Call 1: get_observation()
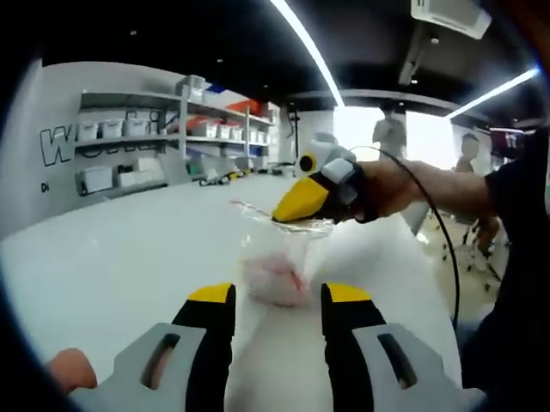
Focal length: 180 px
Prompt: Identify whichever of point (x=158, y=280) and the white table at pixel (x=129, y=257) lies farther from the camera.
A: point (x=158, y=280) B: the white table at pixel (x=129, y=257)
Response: B

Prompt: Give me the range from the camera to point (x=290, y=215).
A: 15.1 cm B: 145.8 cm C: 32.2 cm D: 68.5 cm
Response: A

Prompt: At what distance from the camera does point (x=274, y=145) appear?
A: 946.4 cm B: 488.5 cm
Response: B

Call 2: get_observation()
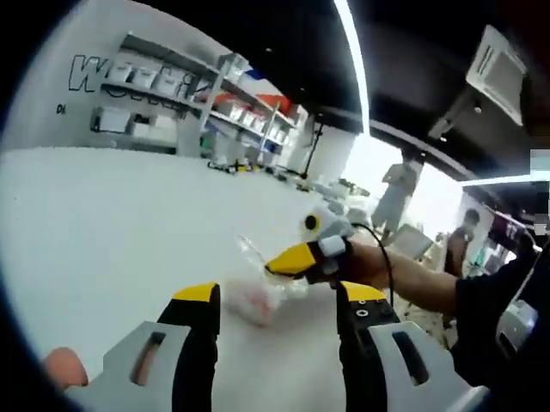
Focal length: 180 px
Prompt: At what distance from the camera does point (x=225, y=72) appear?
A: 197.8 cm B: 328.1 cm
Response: A

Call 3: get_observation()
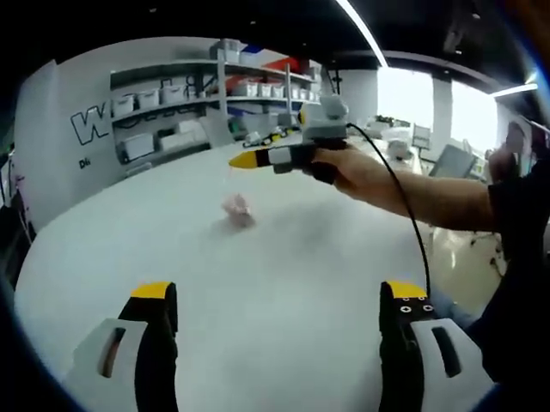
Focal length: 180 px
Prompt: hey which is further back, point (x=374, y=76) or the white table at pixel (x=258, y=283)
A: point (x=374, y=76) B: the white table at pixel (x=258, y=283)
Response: A

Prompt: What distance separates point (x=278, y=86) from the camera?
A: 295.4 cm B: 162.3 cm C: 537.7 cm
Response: A

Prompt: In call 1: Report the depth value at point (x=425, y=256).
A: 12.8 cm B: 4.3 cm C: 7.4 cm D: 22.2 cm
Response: D

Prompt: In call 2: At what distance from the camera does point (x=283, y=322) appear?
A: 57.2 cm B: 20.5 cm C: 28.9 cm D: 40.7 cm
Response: B

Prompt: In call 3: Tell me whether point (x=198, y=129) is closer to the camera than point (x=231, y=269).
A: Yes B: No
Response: B

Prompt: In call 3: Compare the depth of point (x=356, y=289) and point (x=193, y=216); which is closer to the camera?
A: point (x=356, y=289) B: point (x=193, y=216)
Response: A

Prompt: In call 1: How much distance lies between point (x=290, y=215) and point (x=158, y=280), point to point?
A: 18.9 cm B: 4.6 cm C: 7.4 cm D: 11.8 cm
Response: A

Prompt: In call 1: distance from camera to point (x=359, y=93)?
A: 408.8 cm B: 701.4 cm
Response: A

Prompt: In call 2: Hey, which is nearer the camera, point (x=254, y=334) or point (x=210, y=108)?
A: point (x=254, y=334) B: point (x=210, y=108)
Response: A

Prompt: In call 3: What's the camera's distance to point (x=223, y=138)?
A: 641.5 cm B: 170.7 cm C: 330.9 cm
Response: B

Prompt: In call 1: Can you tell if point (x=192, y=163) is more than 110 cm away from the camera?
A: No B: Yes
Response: B

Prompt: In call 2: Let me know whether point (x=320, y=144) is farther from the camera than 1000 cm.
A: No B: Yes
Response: A

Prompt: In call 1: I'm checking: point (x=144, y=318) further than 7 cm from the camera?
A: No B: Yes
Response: B

